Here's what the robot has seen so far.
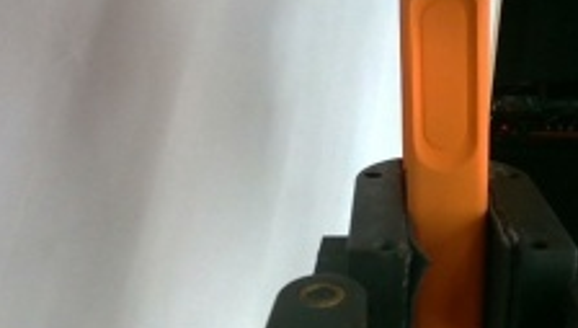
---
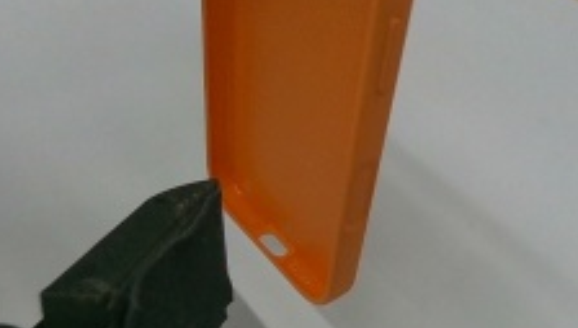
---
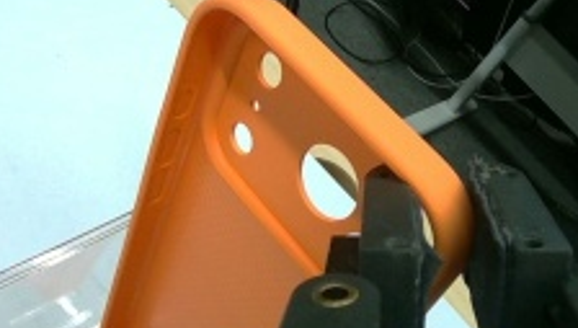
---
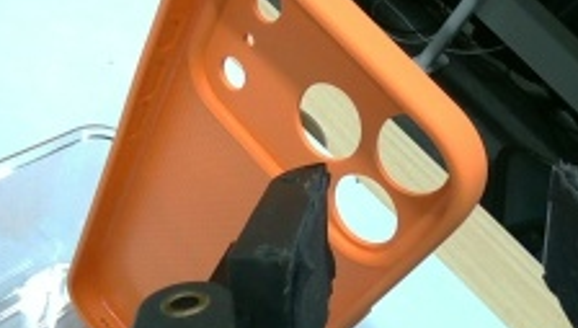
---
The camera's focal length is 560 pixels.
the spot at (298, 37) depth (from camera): 11.5 centimetres.
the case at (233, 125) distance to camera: 13.3 centimetres.
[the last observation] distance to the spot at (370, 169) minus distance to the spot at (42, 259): -10.7 centimetres.
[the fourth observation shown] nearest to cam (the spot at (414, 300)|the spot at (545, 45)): The spot at (414, 300).
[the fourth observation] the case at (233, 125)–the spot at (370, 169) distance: 3.7 centimetres.
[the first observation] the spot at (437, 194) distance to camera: 8.2 centimetres.
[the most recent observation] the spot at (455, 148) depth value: 9.2 centimetres.
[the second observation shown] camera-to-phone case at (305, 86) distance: 16.1 centimetres.
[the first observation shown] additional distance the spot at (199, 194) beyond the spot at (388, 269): 10.6 centimetres.
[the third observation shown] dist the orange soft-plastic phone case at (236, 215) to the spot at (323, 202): 19.3 centimetres.
